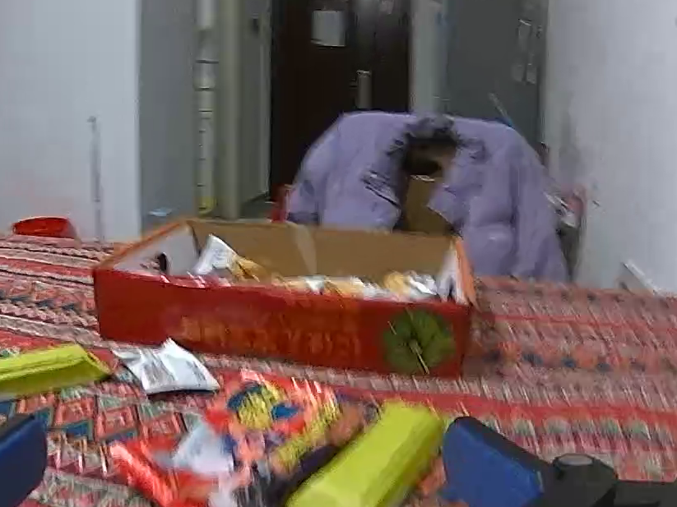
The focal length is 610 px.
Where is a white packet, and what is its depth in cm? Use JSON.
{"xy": [169, 367], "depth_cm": 47.3}
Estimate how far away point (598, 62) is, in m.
1.698
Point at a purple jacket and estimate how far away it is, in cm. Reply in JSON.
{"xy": [489, 197], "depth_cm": 123.2}
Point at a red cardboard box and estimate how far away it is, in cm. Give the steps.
Position in the image: (146, 293)
Opposite edges: (94, 278), (473, 308)
Span in the image = sqrt((473 - 94)**2 + (308 - 278)**2) = 380 px
Physical span ~ 32.1 cm
Distance from the camera = focal length * physical span / span in the image = 610 * 32.1 / 380 = 51.5 cm
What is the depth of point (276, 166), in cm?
504.0
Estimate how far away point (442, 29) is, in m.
2.800
